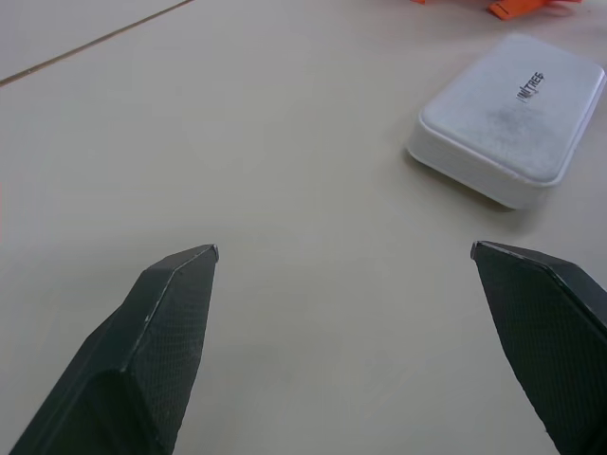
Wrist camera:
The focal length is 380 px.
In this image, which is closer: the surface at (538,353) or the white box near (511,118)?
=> The surface at (538,353).
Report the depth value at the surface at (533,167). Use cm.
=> 18.8 cm.
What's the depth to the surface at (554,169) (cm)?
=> 18.9 cm.
